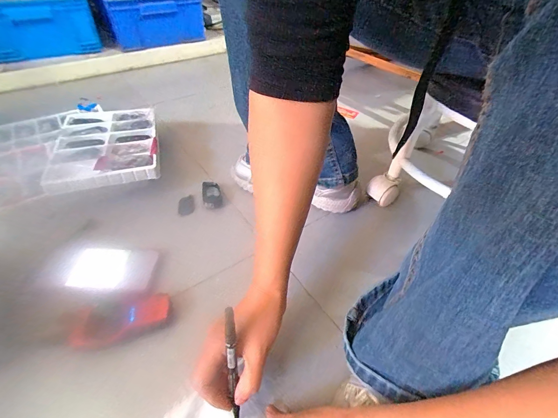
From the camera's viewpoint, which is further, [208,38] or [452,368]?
[208,38]

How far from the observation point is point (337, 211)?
0.525 meters

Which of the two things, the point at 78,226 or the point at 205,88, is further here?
the point at 205,88

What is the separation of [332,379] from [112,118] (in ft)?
2.066

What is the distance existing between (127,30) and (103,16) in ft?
0.308

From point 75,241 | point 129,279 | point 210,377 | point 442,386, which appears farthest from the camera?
point 75,241

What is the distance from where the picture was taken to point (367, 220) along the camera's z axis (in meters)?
0.545

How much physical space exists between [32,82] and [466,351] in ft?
3.624

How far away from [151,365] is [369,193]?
0.456 m

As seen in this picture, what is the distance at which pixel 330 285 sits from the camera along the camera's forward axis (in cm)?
45.1

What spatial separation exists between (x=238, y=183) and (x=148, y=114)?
0.272m

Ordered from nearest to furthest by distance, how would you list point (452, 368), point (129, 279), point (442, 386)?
point (452, 368) < point (442, 386) < point (129, 279)

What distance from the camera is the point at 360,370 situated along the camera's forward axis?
0.877 ft

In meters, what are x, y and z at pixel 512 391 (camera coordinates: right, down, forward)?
(0.129, 0.100, 0.164)

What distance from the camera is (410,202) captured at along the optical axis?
0.552m

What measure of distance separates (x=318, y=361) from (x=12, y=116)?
2.781 feet

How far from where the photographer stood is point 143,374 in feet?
1.459

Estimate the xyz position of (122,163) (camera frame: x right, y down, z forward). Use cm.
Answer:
(-27.1, -7.8, 51.3)

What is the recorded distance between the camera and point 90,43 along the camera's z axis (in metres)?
1.043

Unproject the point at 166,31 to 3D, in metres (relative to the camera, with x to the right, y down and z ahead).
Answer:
(-0.387, -0.612, 1.023)

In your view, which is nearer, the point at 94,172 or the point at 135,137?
the point at 94,172

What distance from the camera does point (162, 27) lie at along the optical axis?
101.1cm

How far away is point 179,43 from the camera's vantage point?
3.505ft
